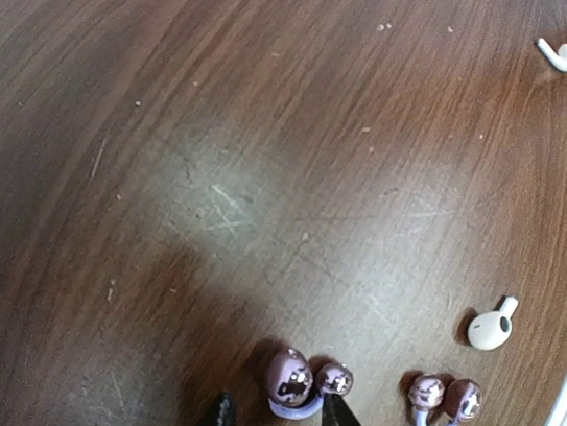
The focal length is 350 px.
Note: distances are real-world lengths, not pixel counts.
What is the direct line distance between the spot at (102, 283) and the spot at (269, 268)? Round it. Roughly 6cm in a straight line.
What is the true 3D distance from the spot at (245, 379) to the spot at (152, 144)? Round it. Somewhere around 9cm.
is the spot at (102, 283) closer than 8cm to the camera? no
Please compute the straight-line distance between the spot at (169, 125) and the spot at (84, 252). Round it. 5cm
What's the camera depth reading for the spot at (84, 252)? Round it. Around 11cm.
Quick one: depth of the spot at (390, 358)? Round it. It's 12cm away.
